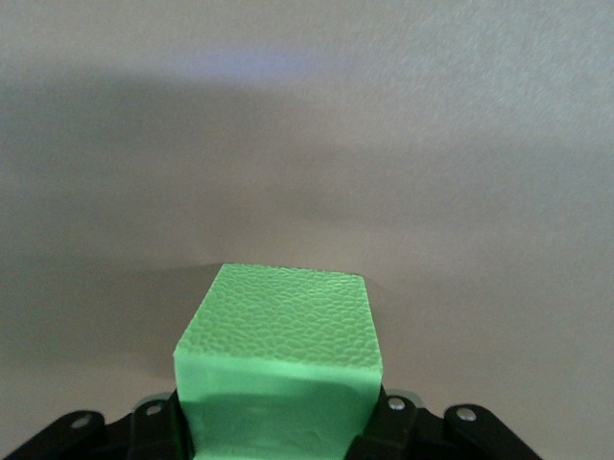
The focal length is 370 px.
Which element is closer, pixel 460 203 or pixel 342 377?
pixel 342 377

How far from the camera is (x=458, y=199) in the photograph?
0.149 meters

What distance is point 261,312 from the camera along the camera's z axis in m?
0.127

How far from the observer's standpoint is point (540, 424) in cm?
19.0

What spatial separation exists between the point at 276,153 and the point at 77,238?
0.313 feet

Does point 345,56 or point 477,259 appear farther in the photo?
point 477,259

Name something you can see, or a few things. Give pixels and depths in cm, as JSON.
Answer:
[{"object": "held green block", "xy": [277, 369], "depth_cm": 10.4}]

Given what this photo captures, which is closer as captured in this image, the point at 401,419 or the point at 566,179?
the point at 401,419

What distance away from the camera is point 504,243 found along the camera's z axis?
155mm

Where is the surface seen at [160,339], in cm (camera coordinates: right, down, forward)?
(-7.2, 5.2, 17.8)

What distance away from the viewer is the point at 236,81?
0.135 meters

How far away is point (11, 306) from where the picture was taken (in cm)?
17.4

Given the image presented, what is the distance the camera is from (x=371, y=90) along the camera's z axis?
13.5 centimetres

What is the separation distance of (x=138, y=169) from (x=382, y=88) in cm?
10.0

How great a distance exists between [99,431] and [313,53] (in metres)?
0.137

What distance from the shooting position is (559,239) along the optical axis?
153 mm

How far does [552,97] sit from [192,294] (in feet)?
0.541

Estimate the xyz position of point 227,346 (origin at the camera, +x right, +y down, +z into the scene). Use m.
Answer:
(-0.024, 0.034, 0.108)
